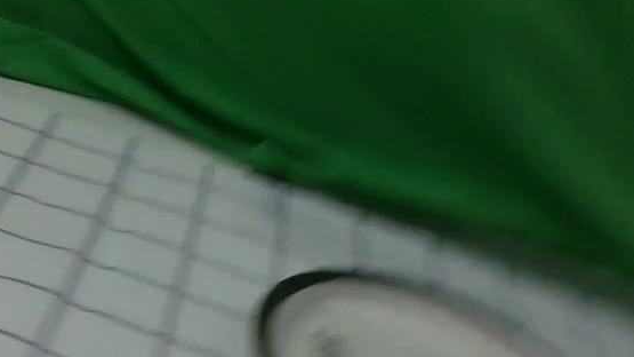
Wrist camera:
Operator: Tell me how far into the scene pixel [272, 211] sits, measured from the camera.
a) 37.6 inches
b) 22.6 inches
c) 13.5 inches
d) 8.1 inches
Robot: b
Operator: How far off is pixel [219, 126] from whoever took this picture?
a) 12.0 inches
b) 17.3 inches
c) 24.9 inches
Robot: c
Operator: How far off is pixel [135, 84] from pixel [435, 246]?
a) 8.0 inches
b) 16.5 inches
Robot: a
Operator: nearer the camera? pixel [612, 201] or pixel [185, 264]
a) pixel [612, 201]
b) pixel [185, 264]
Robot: b
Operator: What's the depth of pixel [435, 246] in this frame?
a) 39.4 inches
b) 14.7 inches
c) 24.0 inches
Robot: c
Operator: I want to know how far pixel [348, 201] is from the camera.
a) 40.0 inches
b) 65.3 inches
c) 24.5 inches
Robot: c
